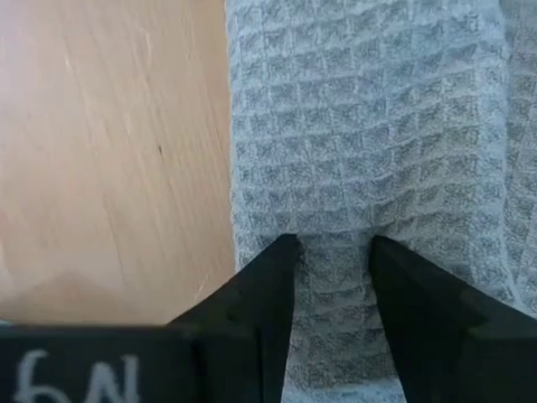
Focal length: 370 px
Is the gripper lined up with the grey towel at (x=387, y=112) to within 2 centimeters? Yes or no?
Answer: No
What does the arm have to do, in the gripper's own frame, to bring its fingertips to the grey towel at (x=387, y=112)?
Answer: Right by 1.5 centimeters, then up by 4.4 centimeters, then forward by 0.7 centimeters
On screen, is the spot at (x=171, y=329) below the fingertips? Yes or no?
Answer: Yes
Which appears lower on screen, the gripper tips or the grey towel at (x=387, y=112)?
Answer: The gripper tips
